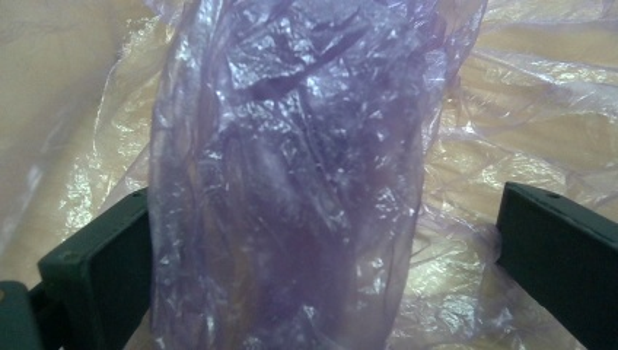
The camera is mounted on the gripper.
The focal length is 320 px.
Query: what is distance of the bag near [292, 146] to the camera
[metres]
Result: Estimated at 0.06 m.
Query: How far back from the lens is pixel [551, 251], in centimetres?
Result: Around 7 cm.
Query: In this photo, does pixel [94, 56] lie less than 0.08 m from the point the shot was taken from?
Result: nope
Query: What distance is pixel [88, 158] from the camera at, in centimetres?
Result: 11 cm, roughly.
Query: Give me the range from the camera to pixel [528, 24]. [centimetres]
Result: Estimated at 13 cm.
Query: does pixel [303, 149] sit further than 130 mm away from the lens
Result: nope
